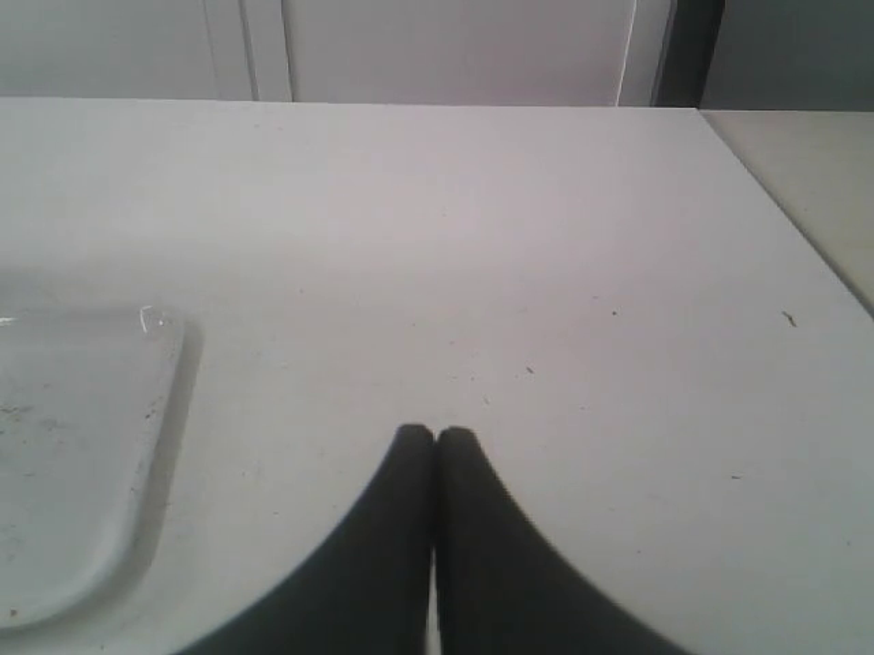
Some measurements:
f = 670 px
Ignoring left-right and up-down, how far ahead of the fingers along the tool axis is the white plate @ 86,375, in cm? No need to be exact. Approximately 23 cm.
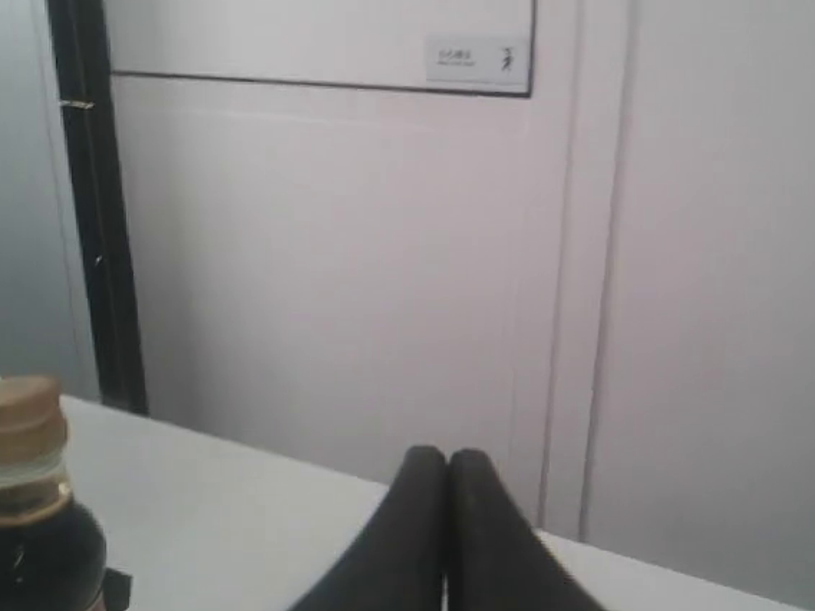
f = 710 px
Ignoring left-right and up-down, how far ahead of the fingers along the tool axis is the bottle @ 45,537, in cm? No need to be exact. Approximately 16 cm.
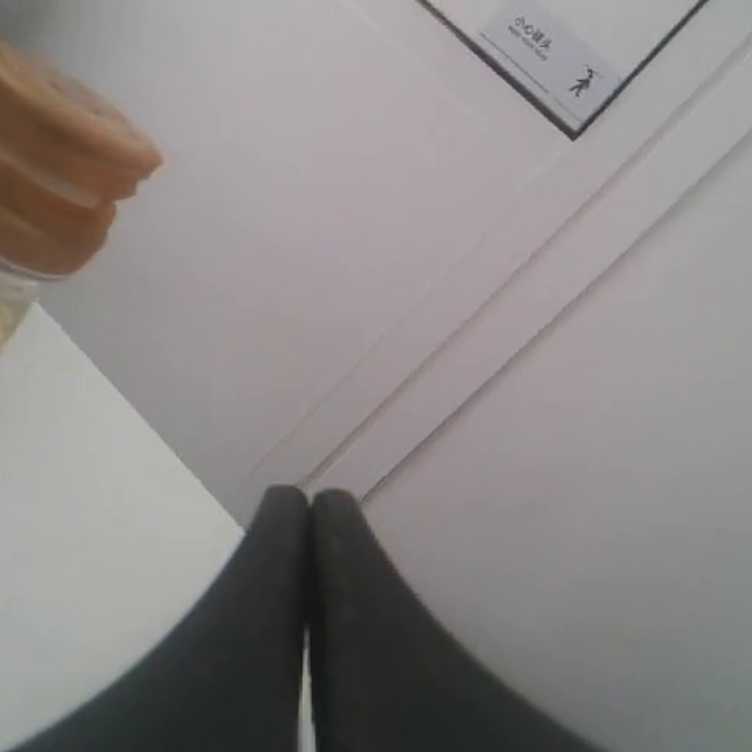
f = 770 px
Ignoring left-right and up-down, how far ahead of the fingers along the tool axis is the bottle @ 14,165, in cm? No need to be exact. Approximately 3 cm.
